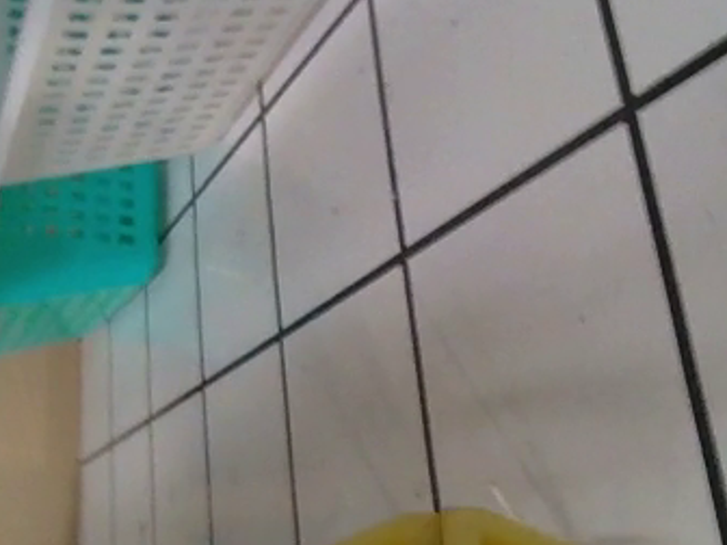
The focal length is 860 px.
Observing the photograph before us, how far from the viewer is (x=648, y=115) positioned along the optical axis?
179mm

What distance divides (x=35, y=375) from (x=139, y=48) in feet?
1.757

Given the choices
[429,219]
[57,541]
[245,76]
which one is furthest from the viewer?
[57,541]

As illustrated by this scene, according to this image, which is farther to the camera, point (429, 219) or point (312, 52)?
point (312, 52)

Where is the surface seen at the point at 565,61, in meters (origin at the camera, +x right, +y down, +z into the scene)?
(0.049, -0.051, 0.203)

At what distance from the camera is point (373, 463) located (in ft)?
0.914

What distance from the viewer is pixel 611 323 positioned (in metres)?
0.186

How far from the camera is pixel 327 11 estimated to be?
322 millimetres

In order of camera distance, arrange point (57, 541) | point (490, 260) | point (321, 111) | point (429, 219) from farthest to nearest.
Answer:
point (57, 541) > point (321, 111) > point (429, 219) > point (490, 260)

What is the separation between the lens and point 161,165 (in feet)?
1.708

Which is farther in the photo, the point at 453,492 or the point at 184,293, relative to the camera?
the point at 184,293

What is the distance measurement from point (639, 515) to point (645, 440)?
16mm

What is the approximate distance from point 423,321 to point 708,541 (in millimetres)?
112

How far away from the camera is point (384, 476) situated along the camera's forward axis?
0.271 metres

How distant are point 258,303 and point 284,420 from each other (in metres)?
0.056

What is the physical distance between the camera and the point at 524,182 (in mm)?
215

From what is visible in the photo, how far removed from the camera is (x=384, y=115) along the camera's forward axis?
0.283m

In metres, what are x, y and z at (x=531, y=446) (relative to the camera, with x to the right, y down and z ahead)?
(0.041, 0.043, 0.209)

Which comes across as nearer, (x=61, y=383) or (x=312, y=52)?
(x=312, y=52)

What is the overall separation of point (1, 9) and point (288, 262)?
0.709ft

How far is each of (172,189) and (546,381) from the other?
33.8 cm

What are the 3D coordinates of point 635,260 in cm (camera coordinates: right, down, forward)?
(5.9, -0.3, 18.1)

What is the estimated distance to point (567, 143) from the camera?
0.201 m
